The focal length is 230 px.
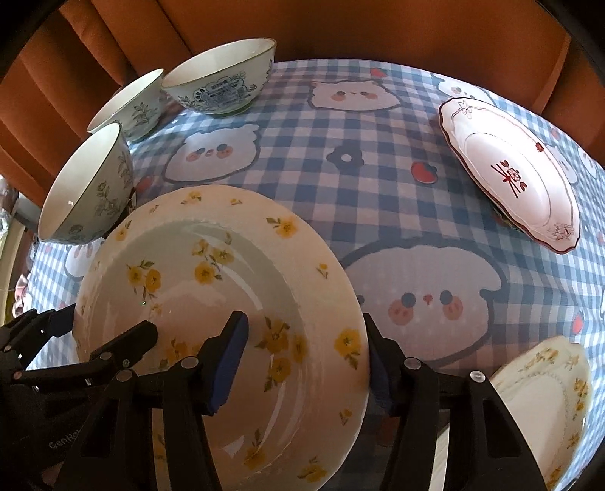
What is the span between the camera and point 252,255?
0.115m

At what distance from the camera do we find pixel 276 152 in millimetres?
181

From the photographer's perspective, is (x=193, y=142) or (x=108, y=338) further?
(x=193, y=142)

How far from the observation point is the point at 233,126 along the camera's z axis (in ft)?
0.672

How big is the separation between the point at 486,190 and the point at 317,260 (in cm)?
12.2

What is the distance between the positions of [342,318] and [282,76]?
306mm

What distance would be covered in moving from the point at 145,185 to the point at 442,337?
0.285 meters

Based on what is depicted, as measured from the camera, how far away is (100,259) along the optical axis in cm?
12.2

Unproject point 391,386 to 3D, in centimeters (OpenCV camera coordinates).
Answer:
(3.1, 4.3, 6.6)

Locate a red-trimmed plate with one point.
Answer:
[511,170]

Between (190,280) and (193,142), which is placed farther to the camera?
(193,142)

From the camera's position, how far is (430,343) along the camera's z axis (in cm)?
11.5

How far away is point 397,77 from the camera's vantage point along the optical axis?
0.219 metres

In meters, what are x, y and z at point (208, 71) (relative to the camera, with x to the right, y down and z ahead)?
(-0.110, -0.224, 0.195)

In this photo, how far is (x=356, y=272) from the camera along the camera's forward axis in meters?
0.137

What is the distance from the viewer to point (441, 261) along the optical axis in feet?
0.431

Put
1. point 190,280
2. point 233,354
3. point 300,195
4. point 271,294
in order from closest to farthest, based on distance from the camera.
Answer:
point 233,354, point 271,294, point 190,280, point 300,195

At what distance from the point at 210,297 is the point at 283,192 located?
0.089m
